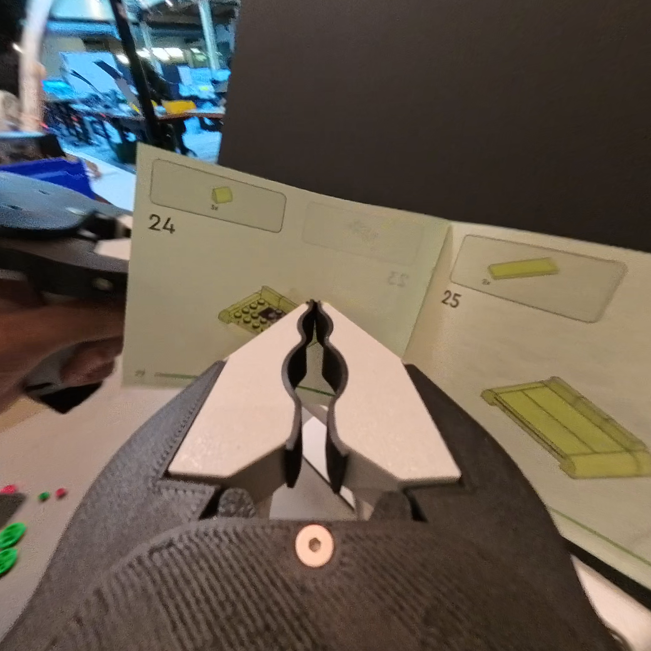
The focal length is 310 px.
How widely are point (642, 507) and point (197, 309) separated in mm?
177

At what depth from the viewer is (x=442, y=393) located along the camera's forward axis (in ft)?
0.278

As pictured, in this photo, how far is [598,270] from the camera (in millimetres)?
107

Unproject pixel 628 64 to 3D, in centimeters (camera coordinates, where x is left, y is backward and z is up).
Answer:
(-9.2, -9.9, 8.0)

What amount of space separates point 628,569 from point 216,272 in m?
0.188

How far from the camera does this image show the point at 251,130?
9.03 inches

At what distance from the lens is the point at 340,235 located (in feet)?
0.459

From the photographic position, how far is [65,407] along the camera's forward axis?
178 millimetres

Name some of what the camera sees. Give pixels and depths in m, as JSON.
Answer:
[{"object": "upright instruction booklet", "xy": [539, 345], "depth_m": 0.118}]

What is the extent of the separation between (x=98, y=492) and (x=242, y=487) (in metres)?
0.028

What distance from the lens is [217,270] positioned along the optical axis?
5.44 inches

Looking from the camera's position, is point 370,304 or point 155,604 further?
point 370,304

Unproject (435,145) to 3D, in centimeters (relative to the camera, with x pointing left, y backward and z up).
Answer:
(-4.9, -14.2, 8.0)

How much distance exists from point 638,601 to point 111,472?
0.555 ft

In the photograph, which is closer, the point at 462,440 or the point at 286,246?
the point at 462,440

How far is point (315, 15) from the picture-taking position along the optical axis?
0.181 meters

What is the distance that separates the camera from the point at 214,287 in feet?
0.457

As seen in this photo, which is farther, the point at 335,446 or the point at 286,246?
the point at 286,246
